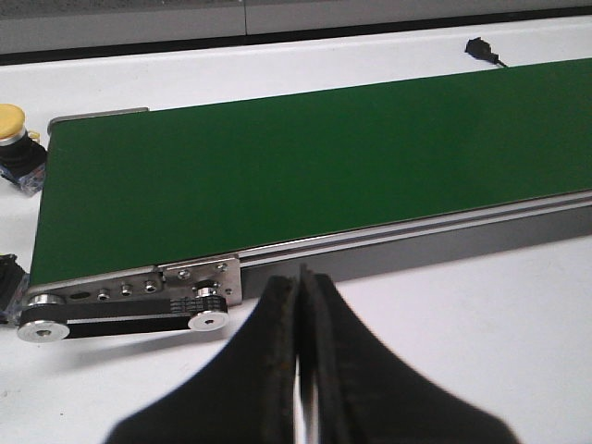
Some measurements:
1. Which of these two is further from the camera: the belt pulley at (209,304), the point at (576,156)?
the point at (576,156)
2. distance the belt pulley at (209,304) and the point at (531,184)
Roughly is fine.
~10 inches
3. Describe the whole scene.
A long green belt on a metal frame stretches across a white surface, with rollers and bolts visible at its near left end. At the left edge are dark parts, one with a yellow top, and a small black object lies behind the belt on the right. A dark, blurry shape rises from the bottom of the view.
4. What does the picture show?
A small green conveyor belt with a metal frame sits on a white surface, with a dark, blurry shape in the foreground.
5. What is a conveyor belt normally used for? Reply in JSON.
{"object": "conveyor belt", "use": "moving items from one place to another"}
